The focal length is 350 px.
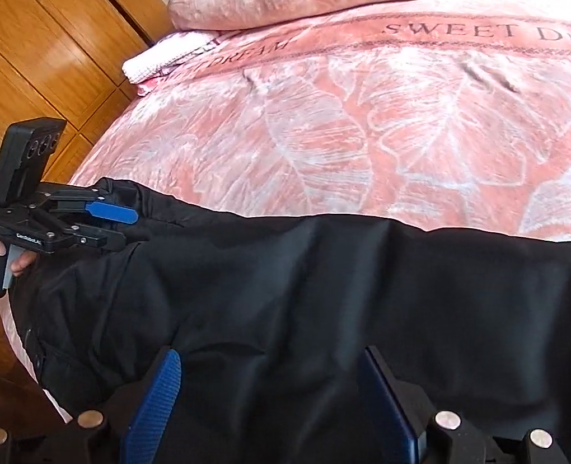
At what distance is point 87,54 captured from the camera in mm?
1583

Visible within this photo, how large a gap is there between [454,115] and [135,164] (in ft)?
1.452

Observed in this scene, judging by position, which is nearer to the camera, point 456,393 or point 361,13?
point 456,393

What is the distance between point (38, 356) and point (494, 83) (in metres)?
0.505

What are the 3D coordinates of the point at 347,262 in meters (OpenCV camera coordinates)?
(0.034, 0.016, 0.185)

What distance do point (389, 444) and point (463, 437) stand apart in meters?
0.021

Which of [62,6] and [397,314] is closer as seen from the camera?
[397,314]

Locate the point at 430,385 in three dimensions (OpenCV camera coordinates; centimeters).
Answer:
(6.5, 6.5, 13.0)

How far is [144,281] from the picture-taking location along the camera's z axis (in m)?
0.228

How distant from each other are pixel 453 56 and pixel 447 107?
98 mm

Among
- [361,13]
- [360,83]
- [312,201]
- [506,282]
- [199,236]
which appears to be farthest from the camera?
[361,13]

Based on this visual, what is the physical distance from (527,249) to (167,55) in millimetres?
874

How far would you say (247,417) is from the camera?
0.159 meters

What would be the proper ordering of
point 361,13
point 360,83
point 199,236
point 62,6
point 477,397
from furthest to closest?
point 62,6 > point 361,13 > point 360,83 > point 199,236 > point 477,397

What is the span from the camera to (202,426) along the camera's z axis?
16.4 centimetres

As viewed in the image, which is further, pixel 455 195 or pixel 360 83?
pixel 360 83

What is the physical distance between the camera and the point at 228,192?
0.329 m

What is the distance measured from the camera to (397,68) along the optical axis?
325 mm

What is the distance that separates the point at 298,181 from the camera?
0.288m

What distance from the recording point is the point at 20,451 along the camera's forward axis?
54 millimetres

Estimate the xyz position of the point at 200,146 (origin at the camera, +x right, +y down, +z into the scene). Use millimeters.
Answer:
(-106, -110, 417)

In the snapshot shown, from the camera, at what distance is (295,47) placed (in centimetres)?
48.9

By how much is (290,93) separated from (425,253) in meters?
0.293
